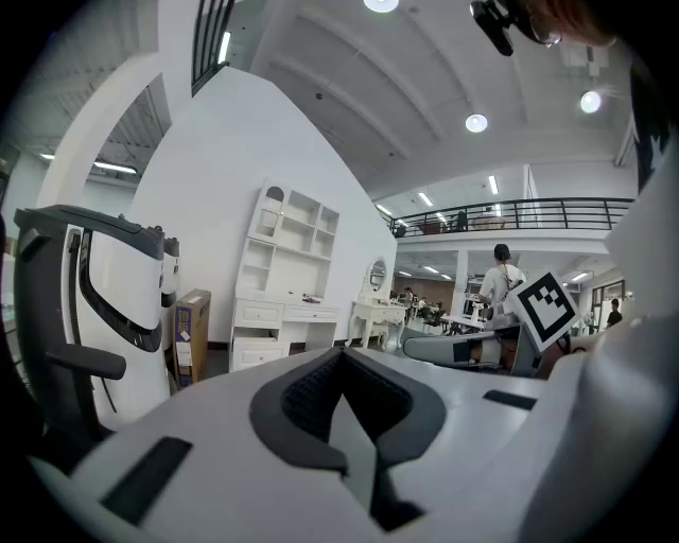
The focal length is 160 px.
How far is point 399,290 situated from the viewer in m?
6.659

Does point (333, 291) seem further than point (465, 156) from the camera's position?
No

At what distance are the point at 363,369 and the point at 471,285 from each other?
5415 mm

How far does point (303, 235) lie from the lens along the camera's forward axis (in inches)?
77.43

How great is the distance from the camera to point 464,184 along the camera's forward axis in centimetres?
370.9

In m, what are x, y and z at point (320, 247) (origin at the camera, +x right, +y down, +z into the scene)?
(-0.250, -0.326, 2.129)

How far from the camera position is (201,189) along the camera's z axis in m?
1.210

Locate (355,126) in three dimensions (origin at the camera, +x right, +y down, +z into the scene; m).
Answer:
(0.488, -4.331, 3.797)

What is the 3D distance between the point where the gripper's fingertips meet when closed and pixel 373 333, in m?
2.645

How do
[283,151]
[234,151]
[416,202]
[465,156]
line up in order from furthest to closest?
1. [416,202]
2. [465,156]
3. [283,151]
4. [234,151]

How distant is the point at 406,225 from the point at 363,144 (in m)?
3.060

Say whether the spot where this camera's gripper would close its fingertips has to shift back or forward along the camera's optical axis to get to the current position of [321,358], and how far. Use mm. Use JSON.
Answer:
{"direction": "back", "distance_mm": 20}

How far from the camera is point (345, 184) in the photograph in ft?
7.592

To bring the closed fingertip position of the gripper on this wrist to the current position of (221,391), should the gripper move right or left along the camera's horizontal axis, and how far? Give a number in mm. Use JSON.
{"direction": "left", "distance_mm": 61}

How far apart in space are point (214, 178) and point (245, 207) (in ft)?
1.512

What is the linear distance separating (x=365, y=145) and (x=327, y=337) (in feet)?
18.381

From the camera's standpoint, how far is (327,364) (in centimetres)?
8.9

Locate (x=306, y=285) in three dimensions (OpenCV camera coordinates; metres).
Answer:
(-0.431, 0.181, 2.030)

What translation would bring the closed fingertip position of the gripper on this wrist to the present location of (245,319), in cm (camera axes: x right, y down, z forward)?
(-72.3, 31.3, 98.4)

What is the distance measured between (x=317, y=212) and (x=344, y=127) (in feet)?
13.733

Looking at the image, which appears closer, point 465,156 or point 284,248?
point 284,248

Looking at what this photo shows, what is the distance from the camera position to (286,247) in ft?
5.348

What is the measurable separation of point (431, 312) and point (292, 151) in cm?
678.6

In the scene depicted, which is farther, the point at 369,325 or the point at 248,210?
the point at 369,325

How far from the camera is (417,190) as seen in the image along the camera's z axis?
456.0 cm

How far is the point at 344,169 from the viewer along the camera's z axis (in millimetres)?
2285

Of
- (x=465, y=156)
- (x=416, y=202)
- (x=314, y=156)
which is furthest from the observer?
(x=416, y=202)
